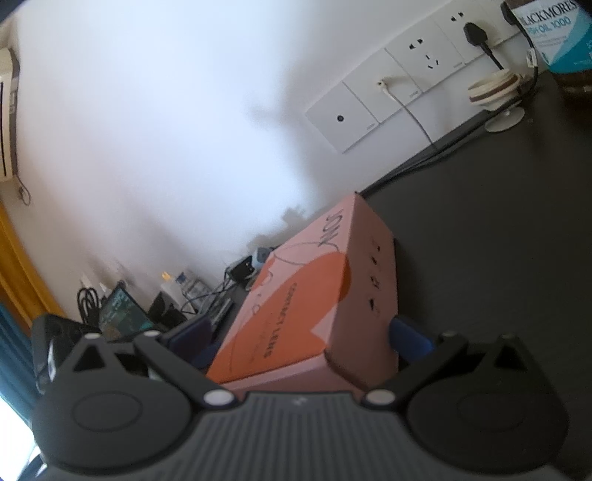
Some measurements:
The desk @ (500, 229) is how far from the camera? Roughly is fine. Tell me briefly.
Along the camera's viewing axis, the desk @ (500, 229) is 149 mm out.
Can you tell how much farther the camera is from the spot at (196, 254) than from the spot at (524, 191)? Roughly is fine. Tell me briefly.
The depth of the spot at (196, 254) exceeds that of the spot at (524, 191) by 569 mm.
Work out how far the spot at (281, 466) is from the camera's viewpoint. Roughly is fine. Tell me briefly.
The range from the camera to the spot at (281, 466) is 37 mm.
